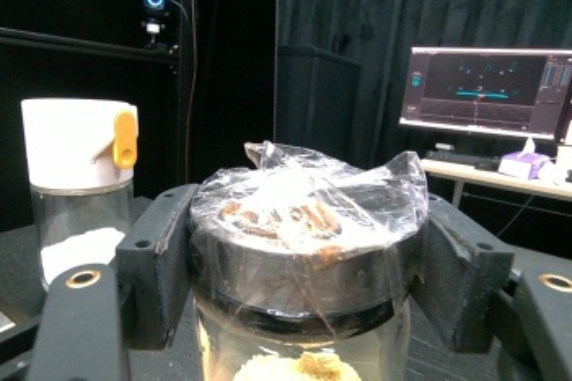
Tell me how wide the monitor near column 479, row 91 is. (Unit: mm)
345 millimetres.

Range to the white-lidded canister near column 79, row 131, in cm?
19.2 centimetres.

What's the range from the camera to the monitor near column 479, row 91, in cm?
149.3 centimetres.

